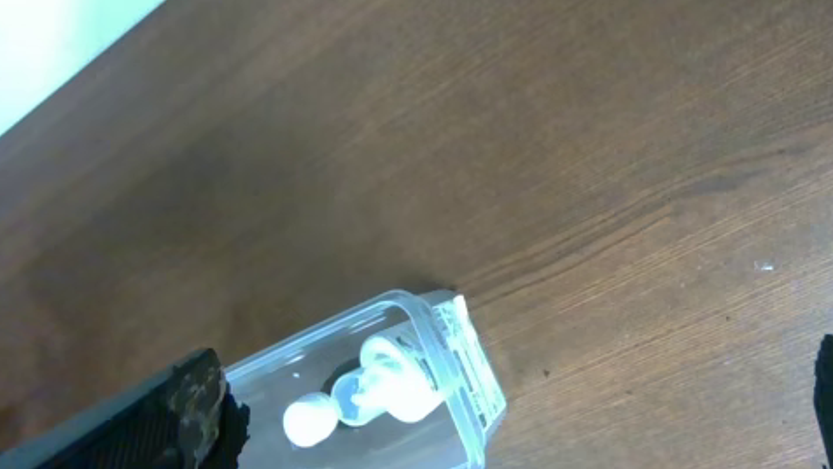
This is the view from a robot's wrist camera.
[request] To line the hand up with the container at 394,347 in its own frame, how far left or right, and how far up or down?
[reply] Left: 6.8 centimeters, down: 18.5 centimeters.
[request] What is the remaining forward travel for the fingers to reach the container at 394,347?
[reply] 21.6 centimeters.
